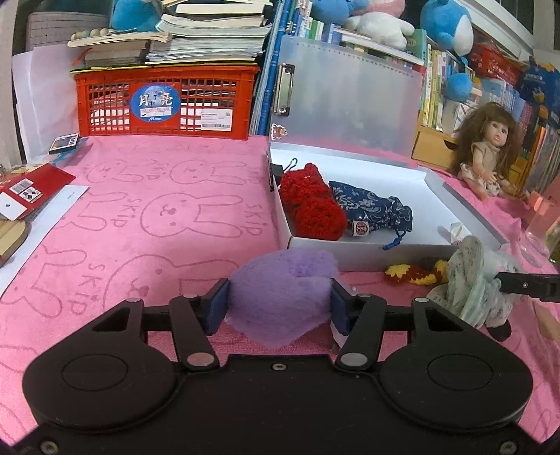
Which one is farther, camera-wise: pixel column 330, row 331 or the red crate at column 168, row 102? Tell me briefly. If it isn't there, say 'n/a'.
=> The red crate at column 168, row 102, I'd say.
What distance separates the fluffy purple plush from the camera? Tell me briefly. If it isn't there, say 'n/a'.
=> Maybe 12.6 centimetres.
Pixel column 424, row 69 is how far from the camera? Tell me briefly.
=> The depth is 44.0 centimetres.
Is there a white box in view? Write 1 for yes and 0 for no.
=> 1
